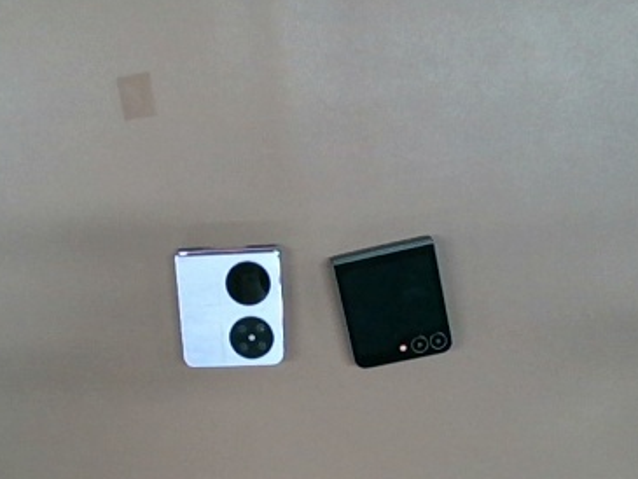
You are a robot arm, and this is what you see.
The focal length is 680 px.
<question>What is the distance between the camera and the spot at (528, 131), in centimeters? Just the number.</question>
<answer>47.9</answer>
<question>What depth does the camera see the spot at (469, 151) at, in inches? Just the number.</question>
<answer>18.9</answer>
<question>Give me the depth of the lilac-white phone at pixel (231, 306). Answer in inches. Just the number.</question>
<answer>18.8</answer>
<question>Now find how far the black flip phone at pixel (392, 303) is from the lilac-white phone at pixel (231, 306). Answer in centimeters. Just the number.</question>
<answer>11.3</answer>
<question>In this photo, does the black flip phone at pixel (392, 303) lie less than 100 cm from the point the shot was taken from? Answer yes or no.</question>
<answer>yes</answer>
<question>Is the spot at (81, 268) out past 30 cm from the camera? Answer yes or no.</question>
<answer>yes</answer>
